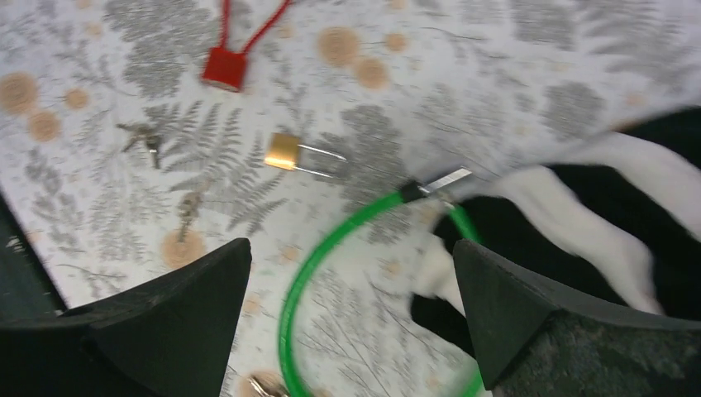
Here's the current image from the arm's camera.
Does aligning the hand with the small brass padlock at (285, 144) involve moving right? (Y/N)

N

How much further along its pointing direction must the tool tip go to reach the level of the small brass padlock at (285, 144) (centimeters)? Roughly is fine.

16 cm

